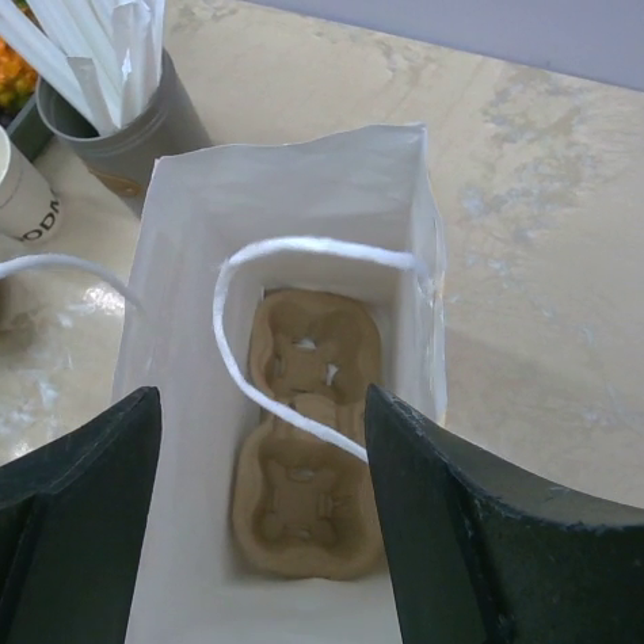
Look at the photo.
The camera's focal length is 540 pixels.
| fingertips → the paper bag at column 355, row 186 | 142 millimeters |
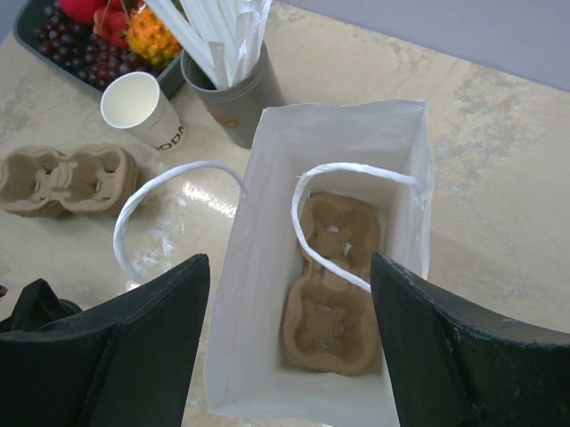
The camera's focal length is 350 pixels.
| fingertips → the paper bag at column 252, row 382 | 184 millimeters |
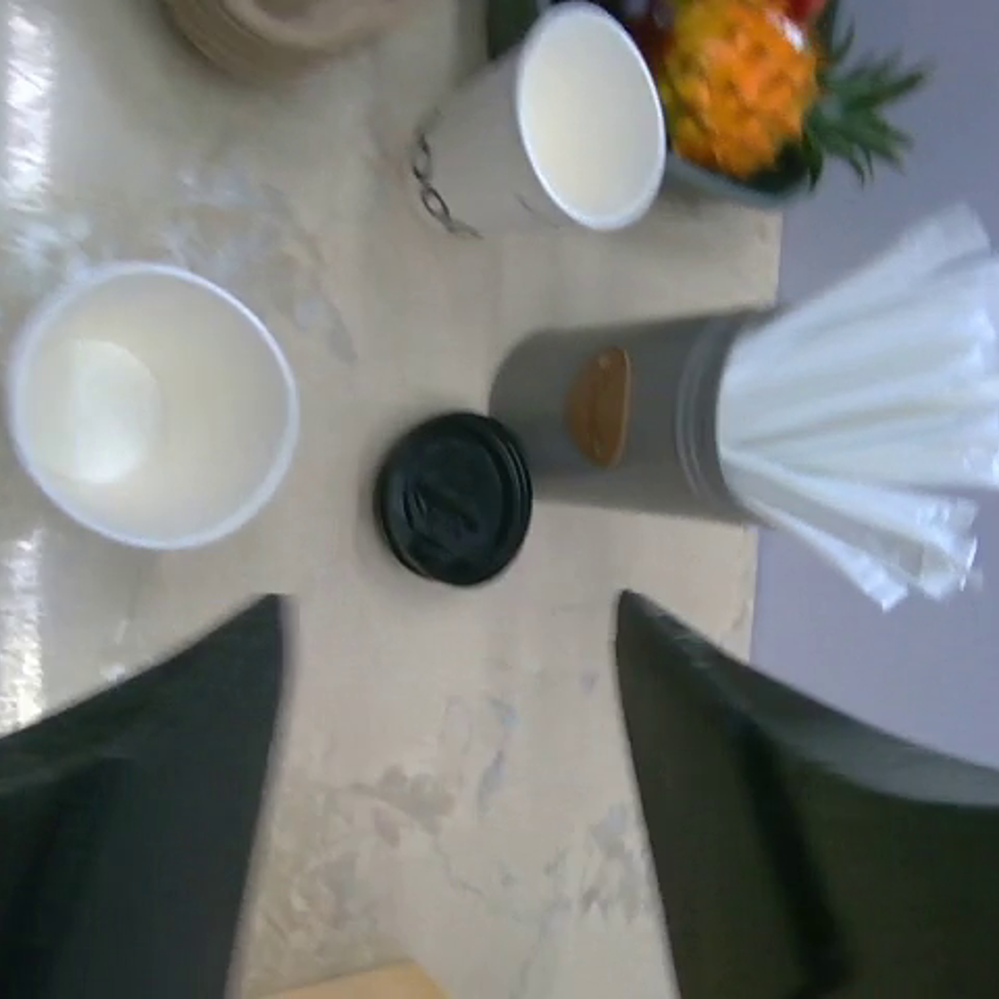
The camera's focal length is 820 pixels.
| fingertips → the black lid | 293 millimeters |
